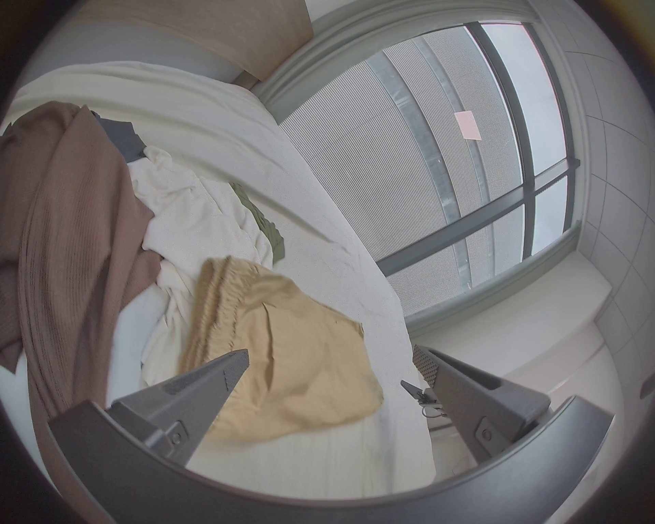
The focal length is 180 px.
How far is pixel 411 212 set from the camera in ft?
4.143

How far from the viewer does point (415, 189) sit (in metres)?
1.153

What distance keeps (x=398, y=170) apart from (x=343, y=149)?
398 mm

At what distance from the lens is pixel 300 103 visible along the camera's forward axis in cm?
76.4

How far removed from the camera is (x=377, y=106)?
0.837 metres

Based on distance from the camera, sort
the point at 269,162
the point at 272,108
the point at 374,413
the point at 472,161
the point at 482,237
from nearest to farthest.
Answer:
the point at 374,413 < the point at 269,162 < the point at 272,108 < the point at 472,161 < the point at 482,237

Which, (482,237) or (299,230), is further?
(482,237)

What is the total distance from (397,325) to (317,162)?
3.817 feet

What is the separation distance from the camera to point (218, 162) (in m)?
0.286

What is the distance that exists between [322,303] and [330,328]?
60mm

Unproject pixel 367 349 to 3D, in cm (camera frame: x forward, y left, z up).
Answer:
(50.5, -12.7, -26.8)

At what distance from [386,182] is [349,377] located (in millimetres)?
1186

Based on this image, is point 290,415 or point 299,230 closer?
point 290,415

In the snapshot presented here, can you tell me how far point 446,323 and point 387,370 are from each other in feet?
5.282

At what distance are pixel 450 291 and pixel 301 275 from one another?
1802 mm

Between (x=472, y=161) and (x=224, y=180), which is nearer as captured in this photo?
(x=224, y=180)

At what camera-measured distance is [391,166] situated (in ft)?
3.494

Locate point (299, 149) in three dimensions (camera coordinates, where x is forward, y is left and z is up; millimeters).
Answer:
(1004, 176, 716)

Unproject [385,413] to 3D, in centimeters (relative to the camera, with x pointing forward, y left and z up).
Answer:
(40.4, -17.3, -44.6)

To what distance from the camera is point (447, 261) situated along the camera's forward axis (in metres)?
1.389

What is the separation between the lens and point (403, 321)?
1.326 metres

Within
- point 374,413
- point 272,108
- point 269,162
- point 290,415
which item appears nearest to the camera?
point 290,415

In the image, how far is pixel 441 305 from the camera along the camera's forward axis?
5.259 feet
